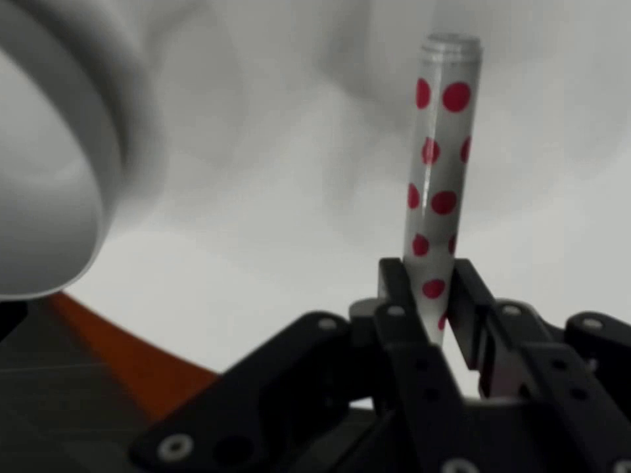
[request] Report the depth value at the surface at (100, 107). [inches] Roughly is fine. Leave out the unit.
[reply] 9
[request] Report the depth value at the surface at (593, 194). [inches] Roughly is fine. Leave out the unit.
[reply] 10
[request] Report the depth value at the surface at (391, 234). [inches] Roughly is fine. Leave out the unit.
[reply] 11
[request] Report the depth value at the surface at (506, 315). [inches] Roughly is fine. Leave out the unit.
[reply] 5
